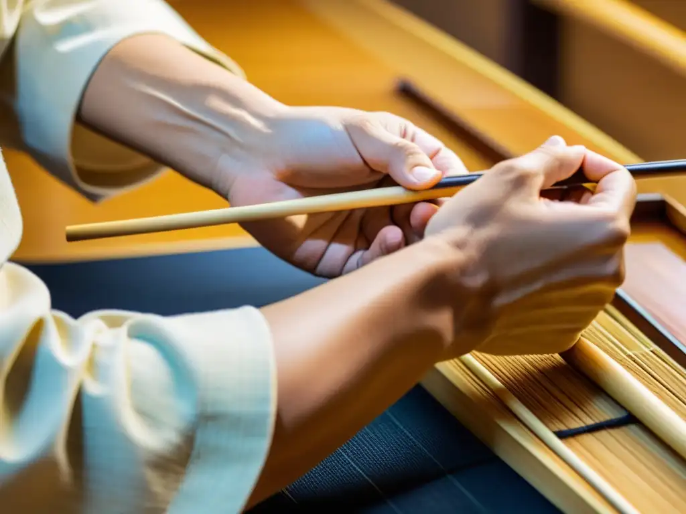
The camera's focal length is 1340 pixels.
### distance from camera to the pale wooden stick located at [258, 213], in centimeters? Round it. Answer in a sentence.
The pale wooden stick located at [258, 213] sits about 76cm away.

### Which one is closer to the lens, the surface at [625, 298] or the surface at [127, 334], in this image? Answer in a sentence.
The surface at [127, 334] is nearer.

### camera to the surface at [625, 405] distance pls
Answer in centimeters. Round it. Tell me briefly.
76cm or so.

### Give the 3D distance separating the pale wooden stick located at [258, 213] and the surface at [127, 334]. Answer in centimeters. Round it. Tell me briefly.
About 13cm, straight-line.

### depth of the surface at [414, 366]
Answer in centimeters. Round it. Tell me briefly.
Maybe 68cm.

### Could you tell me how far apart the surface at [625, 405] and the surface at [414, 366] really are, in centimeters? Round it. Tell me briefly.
15cm or so.

